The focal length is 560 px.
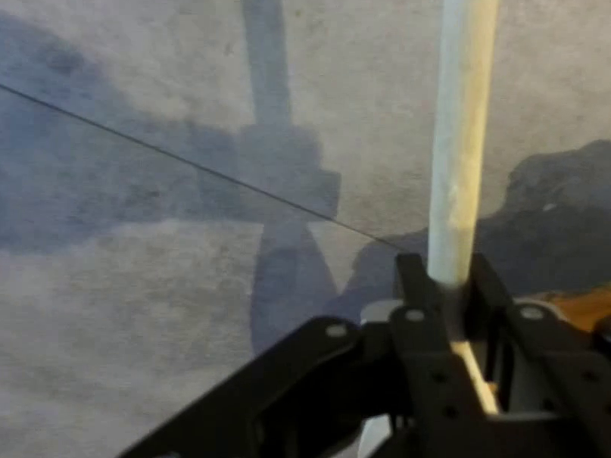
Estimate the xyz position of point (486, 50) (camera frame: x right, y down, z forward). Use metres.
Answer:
(0.042, -0.041, 0.125)

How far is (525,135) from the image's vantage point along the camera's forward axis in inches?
8.56

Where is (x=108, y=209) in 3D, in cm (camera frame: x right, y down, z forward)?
(-7.7, -0.8, 22.4)

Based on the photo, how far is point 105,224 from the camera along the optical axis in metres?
0.23

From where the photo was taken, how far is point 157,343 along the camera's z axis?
0.856 ft

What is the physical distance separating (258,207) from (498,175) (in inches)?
3.94

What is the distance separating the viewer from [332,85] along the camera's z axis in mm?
203

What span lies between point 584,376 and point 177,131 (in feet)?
0.53

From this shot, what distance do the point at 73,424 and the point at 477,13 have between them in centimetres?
26.7

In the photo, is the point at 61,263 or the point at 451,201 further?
the point at 61,263

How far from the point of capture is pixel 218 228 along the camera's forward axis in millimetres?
232

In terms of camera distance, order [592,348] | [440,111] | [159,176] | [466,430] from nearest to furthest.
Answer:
[466,430] → [592,348] → [440,111] → [159,176]

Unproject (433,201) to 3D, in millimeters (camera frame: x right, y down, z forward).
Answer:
(35, -7, 149)

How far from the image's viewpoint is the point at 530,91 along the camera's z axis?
20.8 centimetres

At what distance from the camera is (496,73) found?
0.20m

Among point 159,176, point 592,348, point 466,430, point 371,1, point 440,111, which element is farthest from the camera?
point 159,176

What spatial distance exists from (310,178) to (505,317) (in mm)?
114

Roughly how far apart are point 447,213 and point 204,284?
0.434 ft

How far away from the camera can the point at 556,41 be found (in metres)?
0.20

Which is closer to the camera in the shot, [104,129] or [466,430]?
[466,430]

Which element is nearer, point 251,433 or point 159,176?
point 251,433

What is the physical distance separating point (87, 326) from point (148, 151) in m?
0.09

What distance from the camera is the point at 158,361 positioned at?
0.27 metres
